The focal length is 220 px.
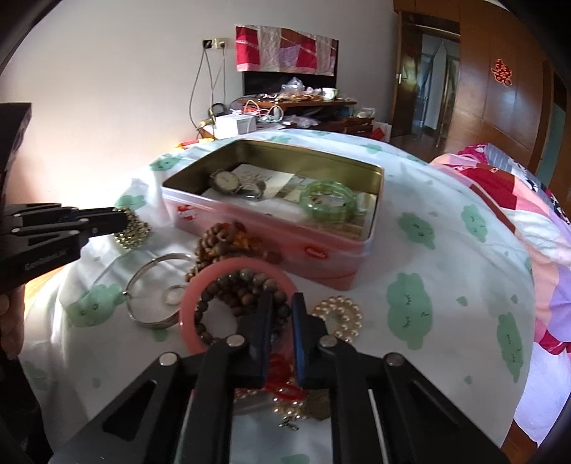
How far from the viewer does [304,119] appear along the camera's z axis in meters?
1.336

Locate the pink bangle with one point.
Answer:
(216,272)

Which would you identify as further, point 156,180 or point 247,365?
point 156,180

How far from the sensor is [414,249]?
0.610ft

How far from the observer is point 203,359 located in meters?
0.065

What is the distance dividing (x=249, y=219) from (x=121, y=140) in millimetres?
1480

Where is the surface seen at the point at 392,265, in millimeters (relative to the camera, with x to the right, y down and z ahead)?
(101, 19, 175)

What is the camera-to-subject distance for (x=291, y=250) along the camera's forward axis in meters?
0.156

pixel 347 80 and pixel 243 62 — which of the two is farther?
pixel 347 80

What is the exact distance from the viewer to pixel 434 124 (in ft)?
10.722

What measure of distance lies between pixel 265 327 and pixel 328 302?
7.5cm

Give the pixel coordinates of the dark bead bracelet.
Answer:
[243, 291]

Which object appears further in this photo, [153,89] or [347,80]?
[347,80]

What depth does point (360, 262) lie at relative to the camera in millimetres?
139

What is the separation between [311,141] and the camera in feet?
1.262

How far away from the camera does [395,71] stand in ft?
6.477

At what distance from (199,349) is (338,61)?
7.660 feet

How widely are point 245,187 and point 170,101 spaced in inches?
54.15

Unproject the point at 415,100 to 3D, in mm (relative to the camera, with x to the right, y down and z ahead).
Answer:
(2327, -2433, 2573)
